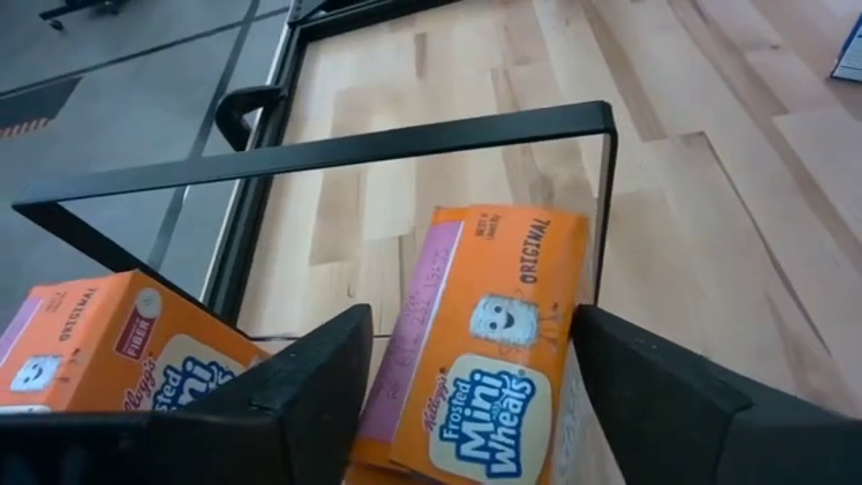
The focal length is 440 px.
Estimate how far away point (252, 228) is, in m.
0.372
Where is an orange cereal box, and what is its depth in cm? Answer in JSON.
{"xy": [112, 348], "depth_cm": 12.6}
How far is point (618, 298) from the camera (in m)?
0.263
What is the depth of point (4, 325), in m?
1.673
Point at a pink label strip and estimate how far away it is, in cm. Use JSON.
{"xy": [381, 416], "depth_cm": 9.0}
